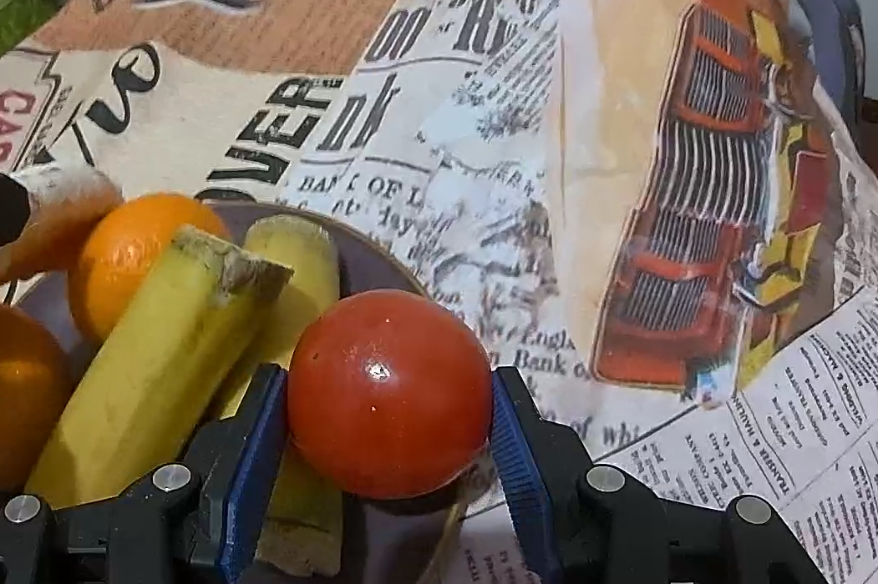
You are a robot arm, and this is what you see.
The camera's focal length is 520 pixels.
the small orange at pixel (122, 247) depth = 145 mm.
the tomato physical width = 44 mm.
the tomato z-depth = 102 mm.
